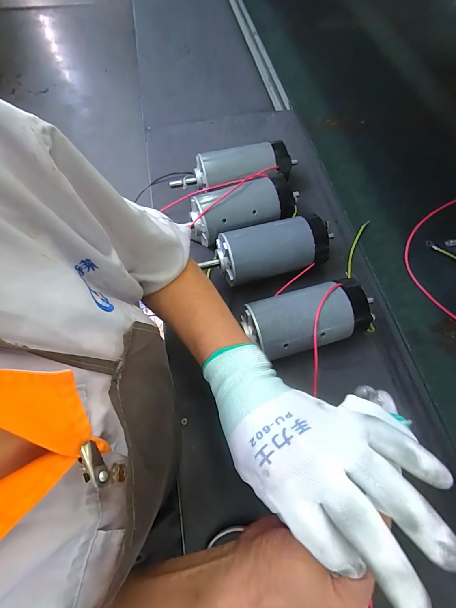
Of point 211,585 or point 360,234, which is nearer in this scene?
point 211,585

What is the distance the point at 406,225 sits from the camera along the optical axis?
52.9cm

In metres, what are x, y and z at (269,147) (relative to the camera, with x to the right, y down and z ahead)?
(0.070, -0.268, 0.510)

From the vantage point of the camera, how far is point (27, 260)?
0.550ft

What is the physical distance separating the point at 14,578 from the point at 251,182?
49.3 cm

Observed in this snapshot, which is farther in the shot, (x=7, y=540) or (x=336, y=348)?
(x=336, y=348)

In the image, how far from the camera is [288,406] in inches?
8.67

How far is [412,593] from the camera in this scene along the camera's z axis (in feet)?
0.488

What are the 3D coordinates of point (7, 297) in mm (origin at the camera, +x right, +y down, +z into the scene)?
(-114, -3, 155)

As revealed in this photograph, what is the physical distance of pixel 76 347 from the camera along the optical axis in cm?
18.2

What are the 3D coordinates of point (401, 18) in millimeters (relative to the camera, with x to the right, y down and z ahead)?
(507, -835, 874)

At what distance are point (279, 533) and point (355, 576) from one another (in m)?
0.051

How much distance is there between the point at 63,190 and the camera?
0.188m

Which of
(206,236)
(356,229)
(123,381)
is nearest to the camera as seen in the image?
(123,381)

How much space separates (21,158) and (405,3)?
1.247 meters

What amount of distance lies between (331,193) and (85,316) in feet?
1.718

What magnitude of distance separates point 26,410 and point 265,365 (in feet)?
0.599

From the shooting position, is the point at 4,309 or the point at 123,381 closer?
the point at 4,309

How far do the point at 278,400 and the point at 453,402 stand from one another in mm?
323

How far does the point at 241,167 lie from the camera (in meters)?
0.514

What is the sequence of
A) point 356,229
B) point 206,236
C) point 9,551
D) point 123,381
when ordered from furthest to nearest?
point 356,229, point 206,236, point 123,381, point 9,551

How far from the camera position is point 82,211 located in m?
0.201

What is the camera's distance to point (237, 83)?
2.423 ft
